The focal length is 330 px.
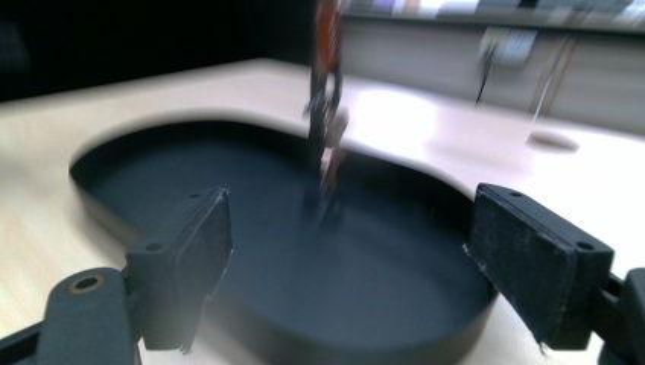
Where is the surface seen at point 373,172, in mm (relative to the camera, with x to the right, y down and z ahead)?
(39, -7, 248)

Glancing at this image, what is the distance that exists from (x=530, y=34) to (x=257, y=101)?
114.7cm

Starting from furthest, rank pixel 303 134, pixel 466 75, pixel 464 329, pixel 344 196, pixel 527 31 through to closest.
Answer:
pixel 466 75 → pixel 527 31 → pixel 303 134 → pixel 344 196 → pixel 464 329

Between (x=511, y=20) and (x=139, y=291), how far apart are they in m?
1.453

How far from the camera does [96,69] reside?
2.810 ft

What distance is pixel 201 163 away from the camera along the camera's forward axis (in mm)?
292

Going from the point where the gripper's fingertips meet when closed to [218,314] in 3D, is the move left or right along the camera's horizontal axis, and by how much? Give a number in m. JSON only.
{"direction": "left", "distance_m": 0.053}

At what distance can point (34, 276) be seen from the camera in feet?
0.572

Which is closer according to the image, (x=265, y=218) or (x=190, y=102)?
(x=265, y=218)

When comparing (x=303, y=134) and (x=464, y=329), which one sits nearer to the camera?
(x=464, y=329)

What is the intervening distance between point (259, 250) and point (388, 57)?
4.933 feet

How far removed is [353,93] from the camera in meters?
0.529

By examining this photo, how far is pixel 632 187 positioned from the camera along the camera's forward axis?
11.20 inches

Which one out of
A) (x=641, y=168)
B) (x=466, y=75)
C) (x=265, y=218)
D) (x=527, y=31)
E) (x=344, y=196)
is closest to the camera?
(x=265, y=218)

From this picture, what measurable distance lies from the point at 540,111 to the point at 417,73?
51.1 cm

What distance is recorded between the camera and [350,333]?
0.488 ft

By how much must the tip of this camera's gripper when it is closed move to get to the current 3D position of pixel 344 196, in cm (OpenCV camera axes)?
(0.8, 0.4, 13.4)

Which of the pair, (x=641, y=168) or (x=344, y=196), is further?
(x=641, y=168)

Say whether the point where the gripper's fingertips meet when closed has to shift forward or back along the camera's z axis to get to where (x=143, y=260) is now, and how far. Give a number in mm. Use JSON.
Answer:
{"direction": "back", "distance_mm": 50}

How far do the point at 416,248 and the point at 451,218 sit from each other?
0.036 metres

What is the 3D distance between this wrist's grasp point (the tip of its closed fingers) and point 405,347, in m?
0.054

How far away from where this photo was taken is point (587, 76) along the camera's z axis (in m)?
1.125

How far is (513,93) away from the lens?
127.4cm

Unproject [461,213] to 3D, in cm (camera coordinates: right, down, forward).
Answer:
(8.7, 2.0, 20.6)

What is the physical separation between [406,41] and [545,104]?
1.986 feet

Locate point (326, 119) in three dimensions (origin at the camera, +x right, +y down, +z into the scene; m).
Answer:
(0.003, -0.047, 0.247)

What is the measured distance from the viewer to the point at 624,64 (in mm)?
1056
